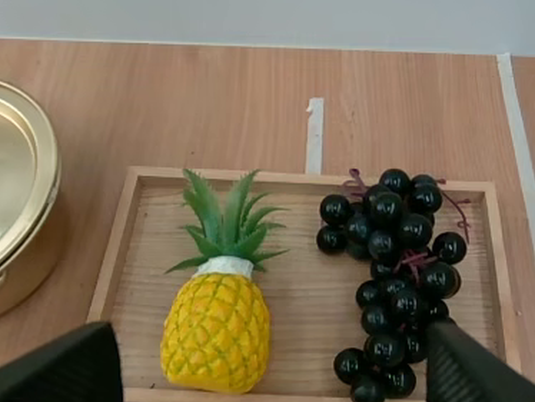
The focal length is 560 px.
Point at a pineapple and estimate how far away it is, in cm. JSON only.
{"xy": [215, 328], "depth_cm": 29.0}
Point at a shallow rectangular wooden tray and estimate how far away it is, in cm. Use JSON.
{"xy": [308, 285], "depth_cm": 36.5}
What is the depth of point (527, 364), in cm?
35.0
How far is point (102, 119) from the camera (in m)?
0.443
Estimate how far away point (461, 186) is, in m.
0.390
